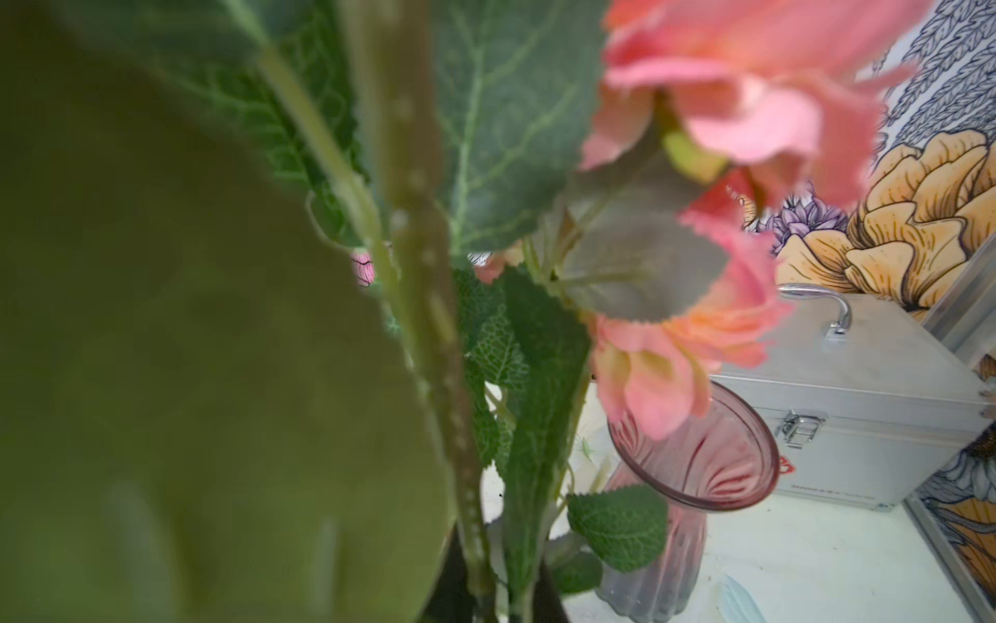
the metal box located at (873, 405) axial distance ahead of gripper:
18.9 centimetres.
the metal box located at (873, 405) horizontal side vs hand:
Right.
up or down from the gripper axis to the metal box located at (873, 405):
Down.
